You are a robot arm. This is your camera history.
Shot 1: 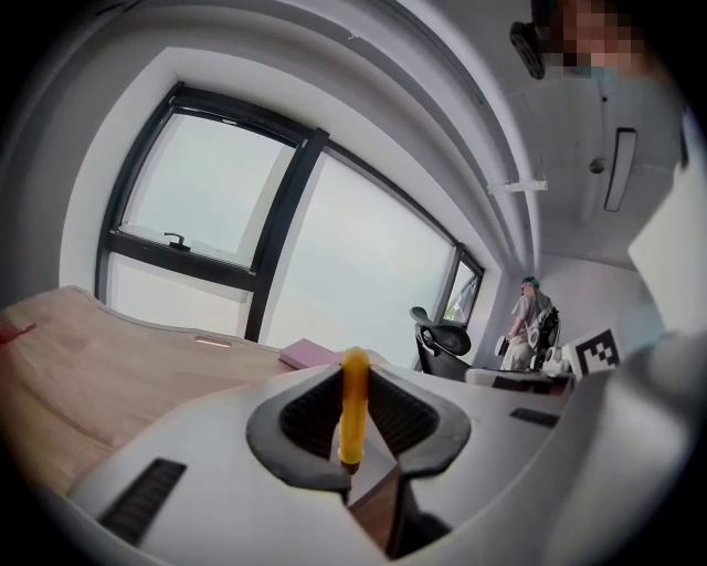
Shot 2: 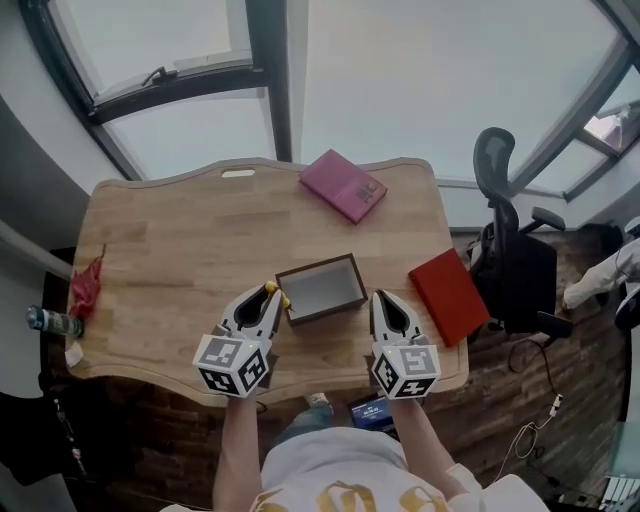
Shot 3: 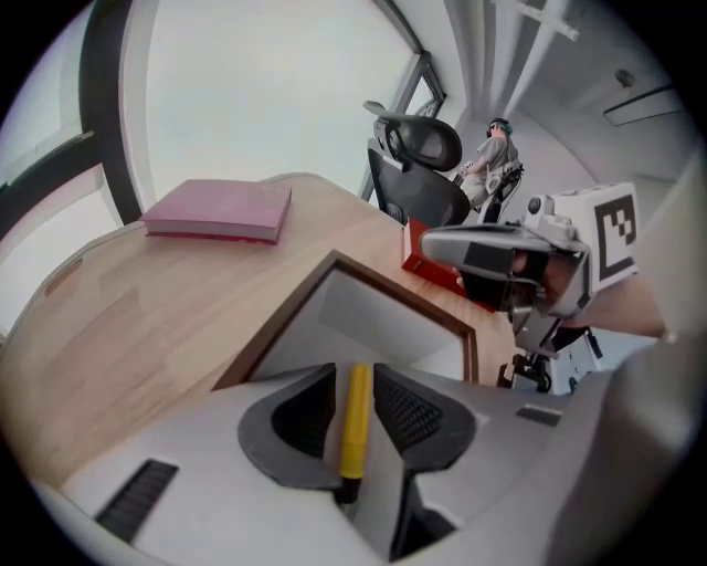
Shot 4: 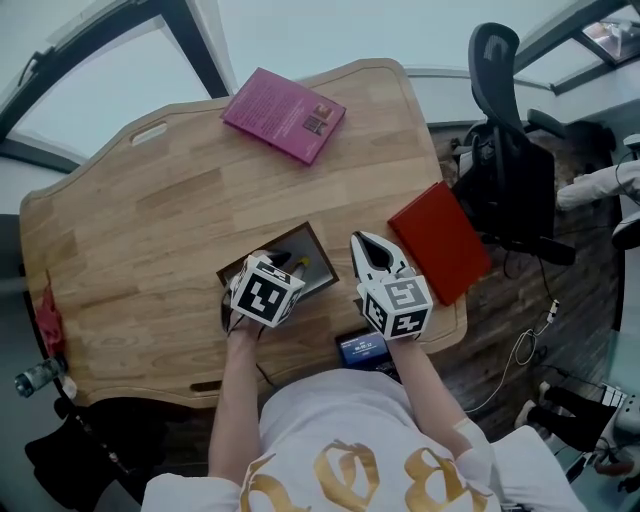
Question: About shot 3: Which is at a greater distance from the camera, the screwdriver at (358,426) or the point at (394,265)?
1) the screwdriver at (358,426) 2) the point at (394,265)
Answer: 2) the point at (394,265)

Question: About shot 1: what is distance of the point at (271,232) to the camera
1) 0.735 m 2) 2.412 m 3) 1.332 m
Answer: 1) 0.735 m

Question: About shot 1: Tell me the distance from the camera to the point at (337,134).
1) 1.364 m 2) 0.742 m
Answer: 2) 0.742 m

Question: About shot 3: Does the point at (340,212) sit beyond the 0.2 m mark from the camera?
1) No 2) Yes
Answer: 2) Yes

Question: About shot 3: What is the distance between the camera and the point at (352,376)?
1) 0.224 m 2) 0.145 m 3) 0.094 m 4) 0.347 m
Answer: 2) 0.145 m

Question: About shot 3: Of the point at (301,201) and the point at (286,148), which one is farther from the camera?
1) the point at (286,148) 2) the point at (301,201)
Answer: 1) the point at (286,148)

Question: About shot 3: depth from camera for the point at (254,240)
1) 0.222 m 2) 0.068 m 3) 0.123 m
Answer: 1) 0.222 m

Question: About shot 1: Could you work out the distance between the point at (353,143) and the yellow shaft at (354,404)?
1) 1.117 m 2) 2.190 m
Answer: 1) 1.117 m

